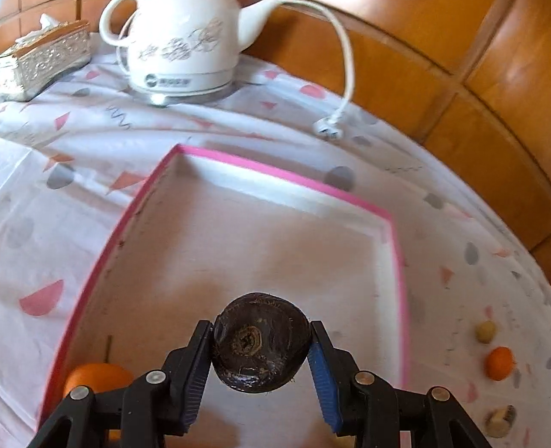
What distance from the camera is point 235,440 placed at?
0.338 feet

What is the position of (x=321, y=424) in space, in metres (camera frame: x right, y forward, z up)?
(0.030, 0.120, -0.116)

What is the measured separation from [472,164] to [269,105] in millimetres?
343

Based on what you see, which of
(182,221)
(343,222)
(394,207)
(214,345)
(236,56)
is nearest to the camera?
(214,345)

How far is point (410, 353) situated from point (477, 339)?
13.0cm

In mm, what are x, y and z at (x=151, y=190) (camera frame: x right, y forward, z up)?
(-83, 163, 24)

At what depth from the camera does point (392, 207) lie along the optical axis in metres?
0.263

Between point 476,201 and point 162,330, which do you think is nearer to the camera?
point 162,330

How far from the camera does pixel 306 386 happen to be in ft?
0.438

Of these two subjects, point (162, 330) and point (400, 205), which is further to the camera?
point (400, 205)

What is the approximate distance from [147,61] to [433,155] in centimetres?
41.9

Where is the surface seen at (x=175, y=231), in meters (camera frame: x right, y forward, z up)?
(-0.069, 0.172, -0.004)

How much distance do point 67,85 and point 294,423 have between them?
0.502m

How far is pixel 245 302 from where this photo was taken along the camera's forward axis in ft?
0.355

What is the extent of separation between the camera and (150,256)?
155 millimetres

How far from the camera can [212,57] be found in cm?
25.5

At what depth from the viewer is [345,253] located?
204mm

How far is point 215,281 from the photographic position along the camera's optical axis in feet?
0.521

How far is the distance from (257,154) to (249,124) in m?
0.051

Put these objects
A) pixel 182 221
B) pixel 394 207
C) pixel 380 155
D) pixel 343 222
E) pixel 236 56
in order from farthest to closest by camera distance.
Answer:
pixel 380 155, pixel 236 56, pixel 394 207, pixel 343 222, pixel 182 221

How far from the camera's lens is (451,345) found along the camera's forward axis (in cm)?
19.3

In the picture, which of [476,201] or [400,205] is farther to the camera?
[476,201]
